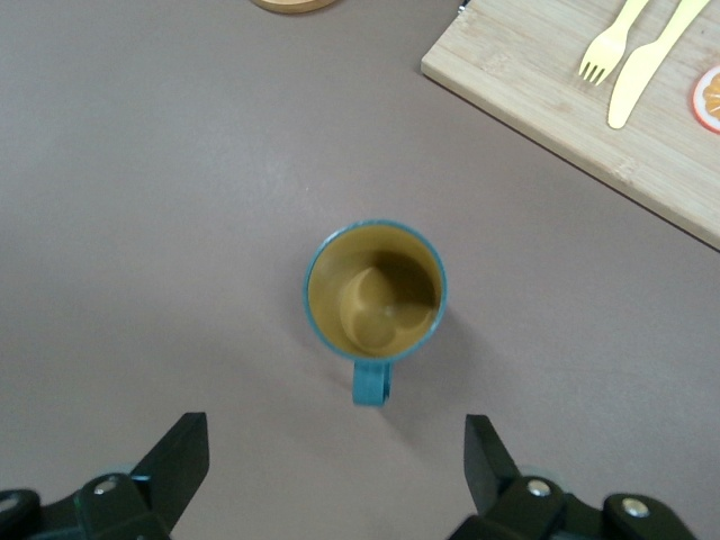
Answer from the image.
Hey, can you tell whether the handle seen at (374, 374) is left or right of the gripper in this picture?
1. right
2. left
Answer: 1. right
If you start at the handle and move toward the cup in the picture, do you go down or up?
1. up
2. down
Answer: 1. up
Need to move the gripper away from the cup — which way sideways should it go?
1. right
2. left
Answer: 2. left
